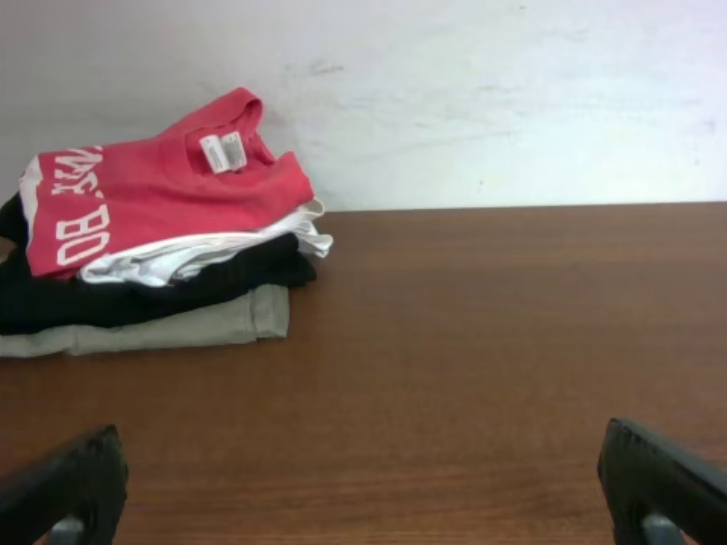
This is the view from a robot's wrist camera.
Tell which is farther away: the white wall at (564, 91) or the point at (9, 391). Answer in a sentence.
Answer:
That would be the white wall at (564, 91).
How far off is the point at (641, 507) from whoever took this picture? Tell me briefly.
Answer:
Depth: 82 mm.
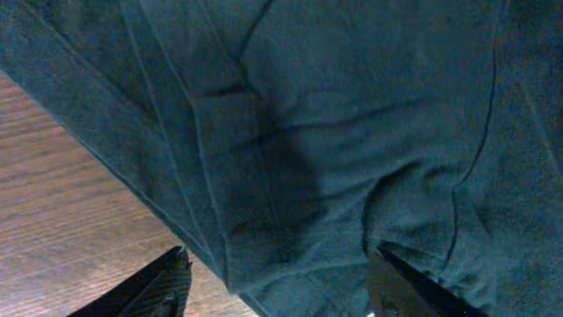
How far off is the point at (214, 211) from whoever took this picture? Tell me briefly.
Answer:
Depth: 125 mm.
